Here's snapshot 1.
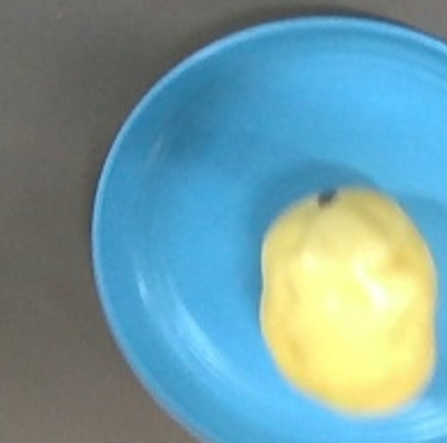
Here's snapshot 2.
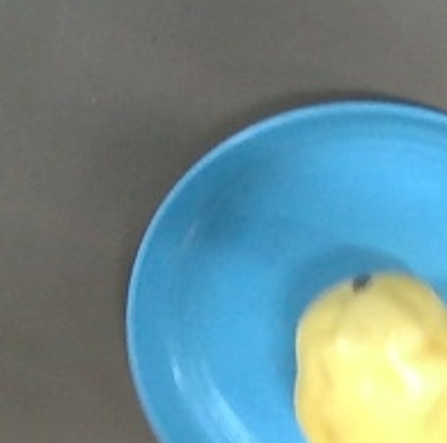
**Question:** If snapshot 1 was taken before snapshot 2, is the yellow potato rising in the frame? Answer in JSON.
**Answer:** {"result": "no"}

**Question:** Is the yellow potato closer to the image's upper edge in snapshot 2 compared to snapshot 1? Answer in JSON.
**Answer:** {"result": "no"}

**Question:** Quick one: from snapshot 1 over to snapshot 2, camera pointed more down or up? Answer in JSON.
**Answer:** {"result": "up"}

